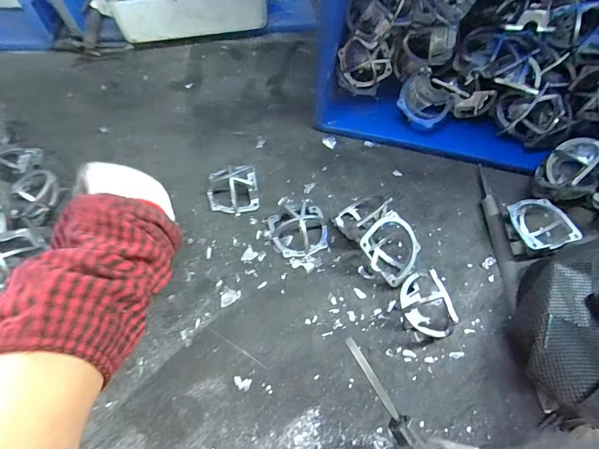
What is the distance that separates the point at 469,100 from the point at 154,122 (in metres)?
0.532

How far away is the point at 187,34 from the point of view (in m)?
0.647

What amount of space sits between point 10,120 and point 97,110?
0.428 feet

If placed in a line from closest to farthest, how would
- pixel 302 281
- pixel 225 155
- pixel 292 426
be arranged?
pixel 292 426 < pixel 302 281 < pixel 225 155

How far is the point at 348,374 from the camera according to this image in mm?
424

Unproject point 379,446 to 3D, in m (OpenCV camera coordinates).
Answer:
(0.092, 0.255, 0.391)

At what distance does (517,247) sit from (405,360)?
241mm

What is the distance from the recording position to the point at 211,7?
0.619m

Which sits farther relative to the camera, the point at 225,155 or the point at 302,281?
the point at 225,155

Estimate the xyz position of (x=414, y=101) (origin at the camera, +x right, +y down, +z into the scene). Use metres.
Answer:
(0.199, -0.214, 0.591)

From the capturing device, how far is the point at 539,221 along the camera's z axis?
20.38 inches

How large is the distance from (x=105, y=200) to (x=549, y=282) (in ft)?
1.654

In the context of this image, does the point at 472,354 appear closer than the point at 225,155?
Yes

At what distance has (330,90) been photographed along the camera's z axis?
57.3cm

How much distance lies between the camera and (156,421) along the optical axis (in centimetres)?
39.8

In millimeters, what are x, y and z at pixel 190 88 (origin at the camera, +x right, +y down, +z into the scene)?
(-202, -251, 628)

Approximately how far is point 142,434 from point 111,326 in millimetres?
215

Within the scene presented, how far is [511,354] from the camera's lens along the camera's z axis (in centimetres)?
43.3

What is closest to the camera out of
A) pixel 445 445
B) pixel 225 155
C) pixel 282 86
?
pixel 445 445

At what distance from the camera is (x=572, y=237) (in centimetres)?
47.8

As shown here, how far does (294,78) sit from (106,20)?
1.301 feet

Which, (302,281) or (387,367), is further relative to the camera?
(302,281)

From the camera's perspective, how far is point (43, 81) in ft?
2.036
